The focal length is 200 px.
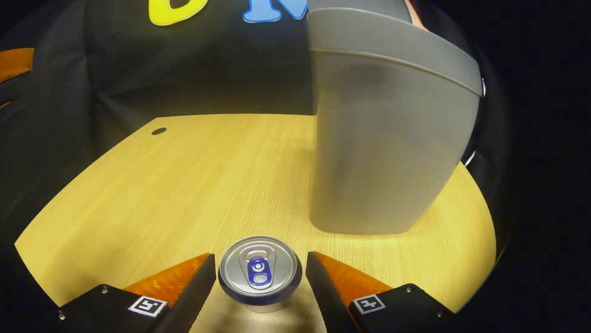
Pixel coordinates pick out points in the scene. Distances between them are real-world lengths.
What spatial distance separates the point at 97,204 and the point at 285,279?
16.71 inches

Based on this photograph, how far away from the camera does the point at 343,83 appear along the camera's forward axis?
0.459 ft

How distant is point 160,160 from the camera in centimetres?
36.8

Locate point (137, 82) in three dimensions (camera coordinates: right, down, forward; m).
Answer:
(-0.551, -0.368, 0.467)

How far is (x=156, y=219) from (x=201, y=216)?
3.17 inches

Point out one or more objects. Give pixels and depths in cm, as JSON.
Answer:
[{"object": "pop can", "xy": [260, 271], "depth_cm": 11.4}, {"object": "wooden desktop", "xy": [193, 183], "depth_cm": 31.8}, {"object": "grey garbage bin", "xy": [385, 134], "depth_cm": 15.8}]

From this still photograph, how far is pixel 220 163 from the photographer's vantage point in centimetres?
36.8

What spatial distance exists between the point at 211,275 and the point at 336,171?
158 mm

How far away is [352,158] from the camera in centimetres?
18.0

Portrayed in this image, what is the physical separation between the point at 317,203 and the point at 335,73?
0.173 m

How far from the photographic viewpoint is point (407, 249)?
0.768 feet

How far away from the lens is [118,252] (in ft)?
0.573

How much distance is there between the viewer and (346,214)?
0.233m

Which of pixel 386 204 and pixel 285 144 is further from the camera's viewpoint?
pixel 285 144

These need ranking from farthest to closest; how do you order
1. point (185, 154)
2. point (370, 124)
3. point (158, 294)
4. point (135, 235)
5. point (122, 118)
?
1. point (122, 118)
2. point (185, 154)
3. point (135, 235)
4. point (370, 124)
5. point (158, 294)

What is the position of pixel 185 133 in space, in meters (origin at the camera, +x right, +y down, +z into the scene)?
(-0.299, -0.107, 0.470)

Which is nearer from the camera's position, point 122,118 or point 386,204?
point 386,204

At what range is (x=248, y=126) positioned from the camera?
505 millimetres
